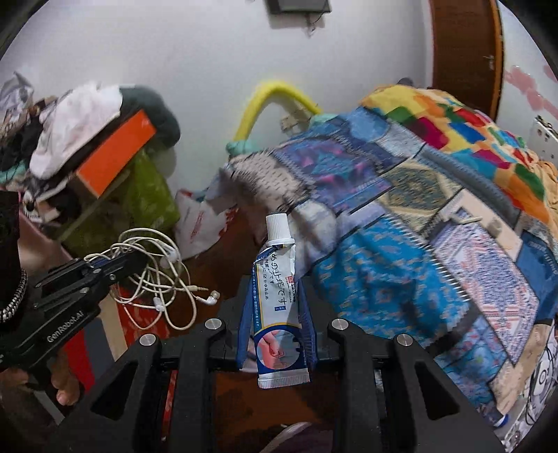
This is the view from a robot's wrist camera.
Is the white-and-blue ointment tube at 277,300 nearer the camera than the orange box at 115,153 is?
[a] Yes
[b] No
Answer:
a
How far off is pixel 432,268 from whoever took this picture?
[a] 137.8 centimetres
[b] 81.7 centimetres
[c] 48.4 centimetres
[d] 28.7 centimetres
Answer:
d
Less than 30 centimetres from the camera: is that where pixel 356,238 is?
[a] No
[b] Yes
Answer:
a
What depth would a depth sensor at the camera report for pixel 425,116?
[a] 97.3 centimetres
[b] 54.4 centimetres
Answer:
b
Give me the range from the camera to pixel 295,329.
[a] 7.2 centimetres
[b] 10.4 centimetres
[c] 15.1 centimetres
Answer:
b
